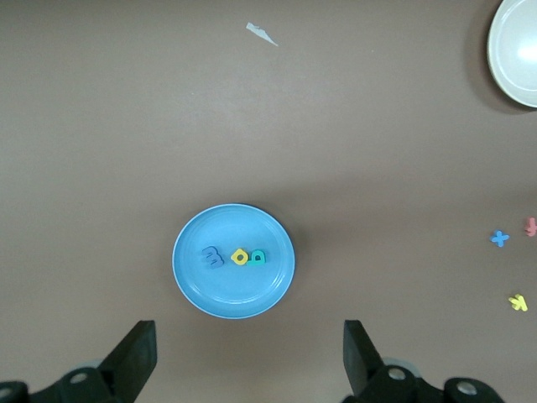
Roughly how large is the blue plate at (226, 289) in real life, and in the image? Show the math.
Actual span ≈ 19.8 cm
Opposite edges: (172, 261), (294, 261)
Apparent span = 294 - 172 = 122 px
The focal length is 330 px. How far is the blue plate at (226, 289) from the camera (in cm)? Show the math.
Depth = focal length * actual span / apparent span = 330 * 19.8 / 122 = 53.6 cm
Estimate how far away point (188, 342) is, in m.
0.58
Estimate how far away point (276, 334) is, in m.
0.58
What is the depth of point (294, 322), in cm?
57.7
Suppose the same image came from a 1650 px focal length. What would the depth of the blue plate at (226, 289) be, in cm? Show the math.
Depth = focal length * actual span / apparent span = 1650 * 19.8 / 122 = 267.8 cm
